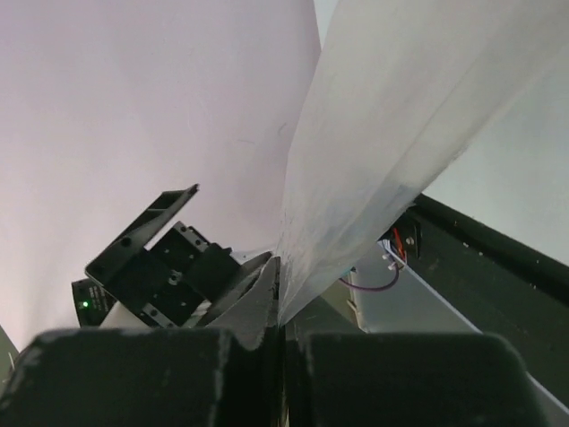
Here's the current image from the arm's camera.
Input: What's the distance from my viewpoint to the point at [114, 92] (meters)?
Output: 0.760 m
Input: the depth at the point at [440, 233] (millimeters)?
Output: 511 mm
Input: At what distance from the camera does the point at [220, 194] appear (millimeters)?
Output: 892 mm
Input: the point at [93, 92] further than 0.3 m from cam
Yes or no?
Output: yes
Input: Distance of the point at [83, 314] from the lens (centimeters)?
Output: 37.2 cm
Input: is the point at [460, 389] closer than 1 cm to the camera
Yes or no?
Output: no
